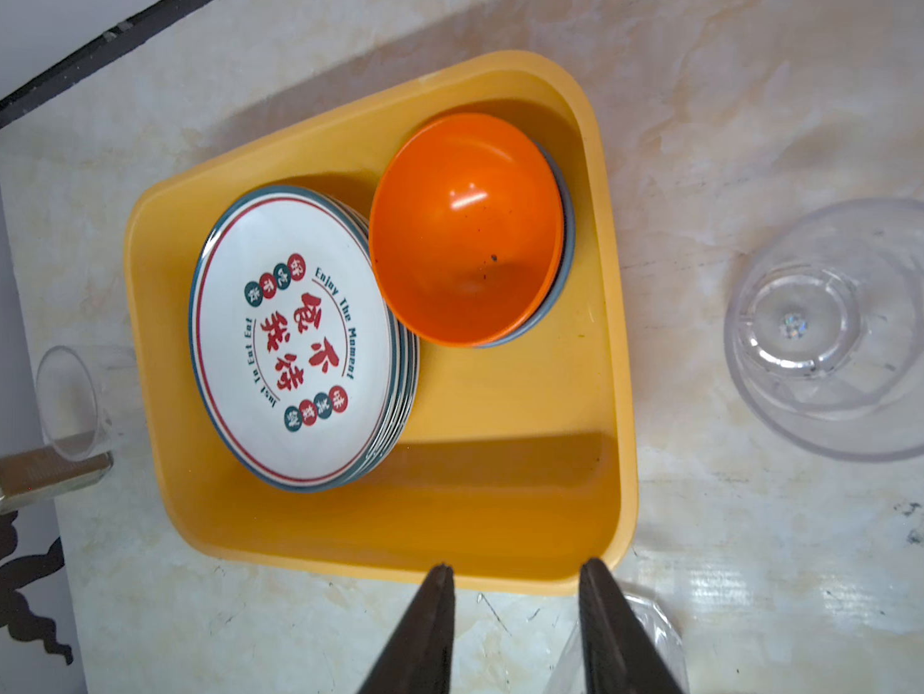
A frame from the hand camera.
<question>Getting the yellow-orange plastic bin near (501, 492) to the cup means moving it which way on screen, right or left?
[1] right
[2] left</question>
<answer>[2] left</answer>
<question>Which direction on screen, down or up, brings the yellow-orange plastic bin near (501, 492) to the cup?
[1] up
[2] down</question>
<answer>[1] up</answer>
